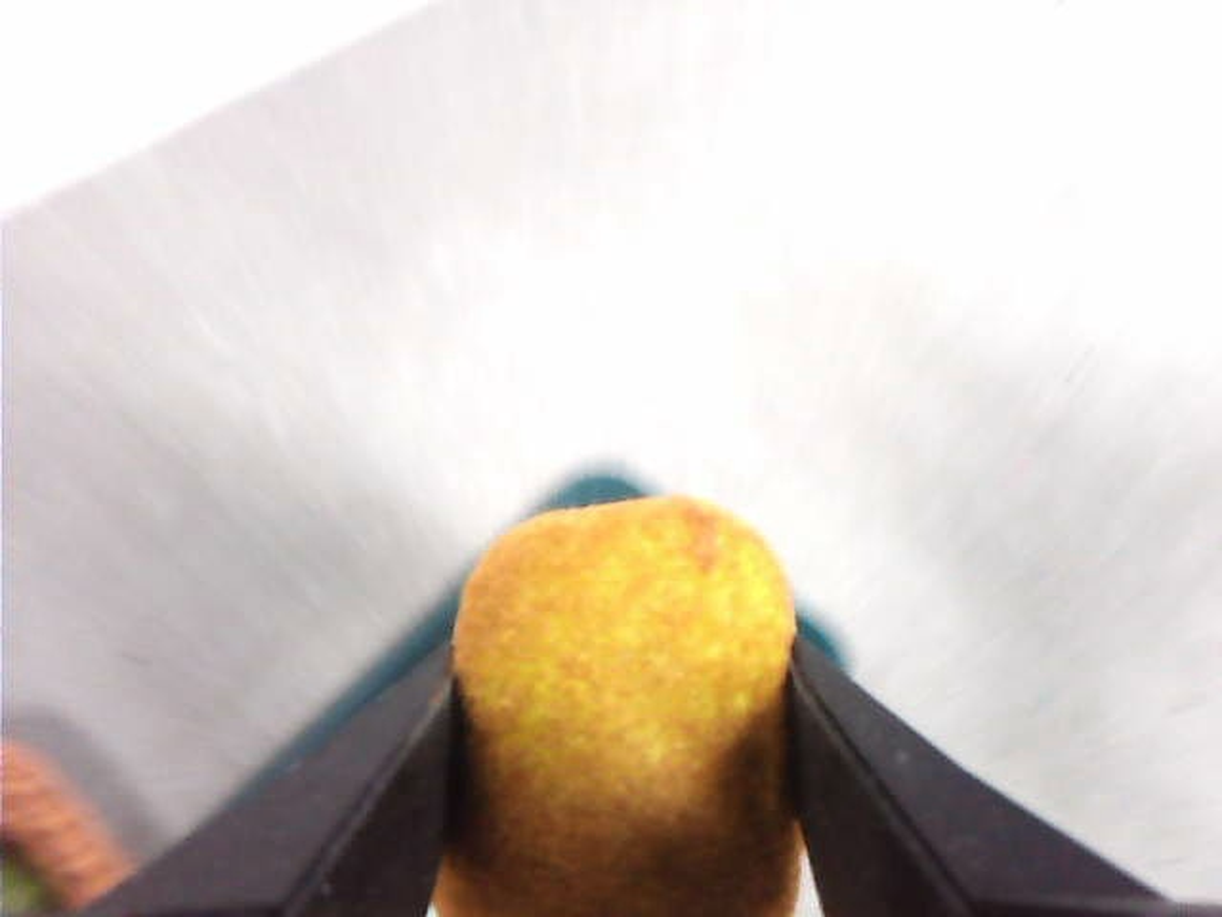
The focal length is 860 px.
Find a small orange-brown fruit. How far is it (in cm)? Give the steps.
Position in the image: (625, 629)
Opposite edges: (464, 706), (783, 706)
Size in pixels = 783 − 464 = 319 px
True size ≈ 4.0 cm
Depth = focal length × true size / size in pixels = 860 × 4.0 / 319 = 10.8 cm
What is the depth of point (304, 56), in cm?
58.0
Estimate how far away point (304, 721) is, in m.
0.363
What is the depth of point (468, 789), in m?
0.107
